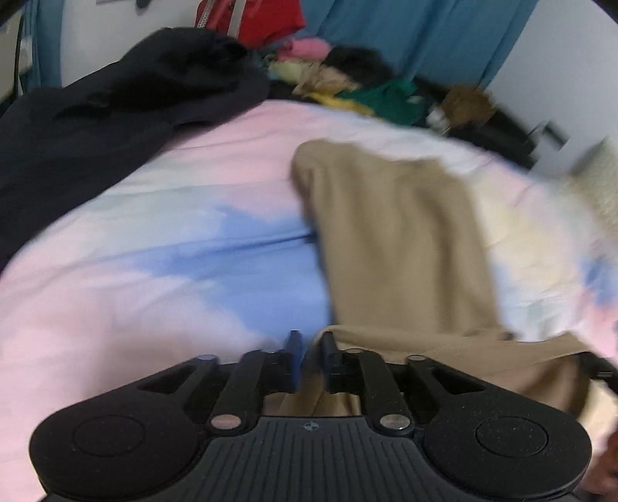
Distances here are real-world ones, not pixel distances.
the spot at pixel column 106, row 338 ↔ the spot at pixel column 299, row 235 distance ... 203 mm
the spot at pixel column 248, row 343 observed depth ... 206 mm
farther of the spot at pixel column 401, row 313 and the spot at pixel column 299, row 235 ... the spot at pixel column 299, row 235
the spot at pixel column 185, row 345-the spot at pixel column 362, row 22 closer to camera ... the spot at pixel column 185, row 345
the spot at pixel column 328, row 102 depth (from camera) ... 973 mm
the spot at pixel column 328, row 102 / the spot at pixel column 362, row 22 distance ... 689 mm
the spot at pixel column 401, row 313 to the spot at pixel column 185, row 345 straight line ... 172 mm
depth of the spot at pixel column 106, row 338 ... 184 mm
